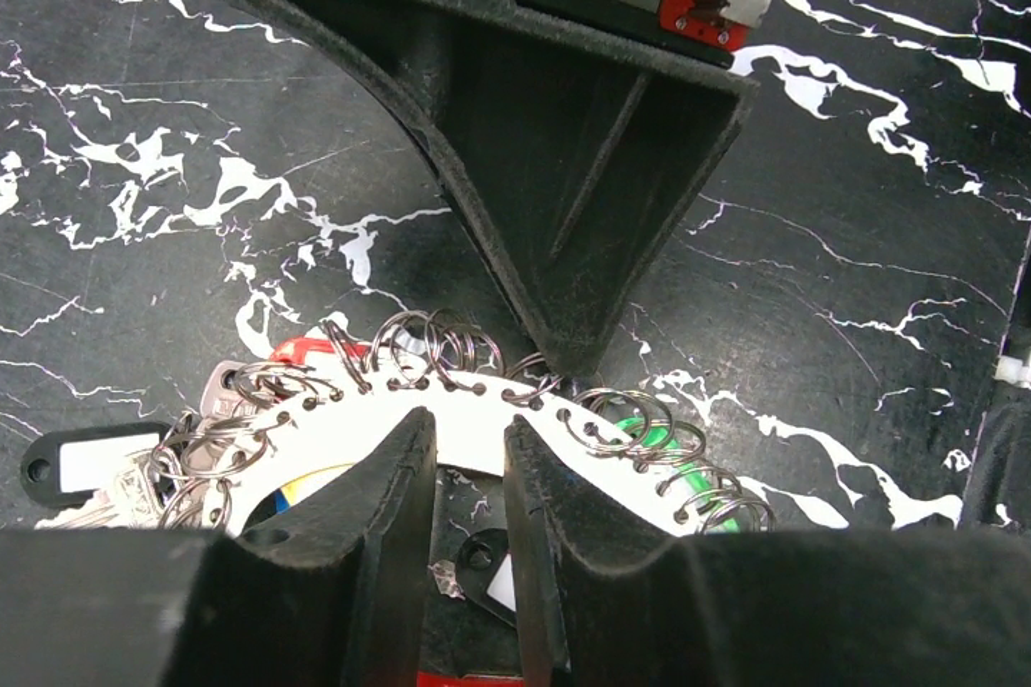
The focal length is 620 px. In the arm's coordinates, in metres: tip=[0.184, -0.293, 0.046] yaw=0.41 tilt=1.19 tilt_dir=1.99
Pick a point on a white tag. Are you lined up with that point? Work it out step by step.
White tag: at (93, 458)
Going straight down, the gripper lands at: (470, 442)
Gap right in the image ≈ -0.110 m
Gap up in the image ≈ -0.005 m
Image right, in the arm's axes = (cos(yaw), sin(yaw)) = (cos(0.41), sin(0.41)) = (0.917, 0.399)
Image up, in the arm's axes = (-sin(yaw), cos(yaw)) = (-0.399, 0.917)
Move = gap right · image right + gap up · image up = -0.110 · (0.917, 0.399) + (-0.005) · (-0.399, 0.917) = (-0.099, -0.048) m
Goal = tip + move = (0.184, -0.293) + (-0.099, -0.048) = (0.085, -0.341) m
Length of the move = √((-0.099)² + (-0.048)²) = 0.110 m
Lined up (within 0.02 m)? 0.110 ≥ 0.02, so no
